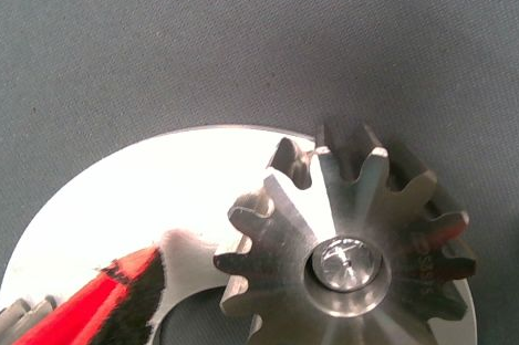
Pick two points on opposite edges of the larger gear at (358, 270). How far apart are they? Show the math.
Actual span: about 4.2 cm
Edges: (256, 193), (428, 323)
Span in the image = sqrt((428 - 256)^2 + (323 - 193)^2) = 216 px
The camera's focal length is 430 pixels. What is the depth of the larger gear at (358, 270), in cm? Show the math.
Depth = focal length * actual span / span in the image = 430 * 4.2 / 216 = 8.4 cm
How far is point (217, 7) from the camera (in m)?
0.103
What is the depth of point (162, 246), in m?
0.110
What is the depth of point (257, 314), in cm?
8.1
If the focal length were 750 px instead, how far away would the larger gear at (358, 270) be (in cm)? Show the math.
Depth = focal length * actual span / span in the image = 750 * 4.2 / 216 = 14.6 cm
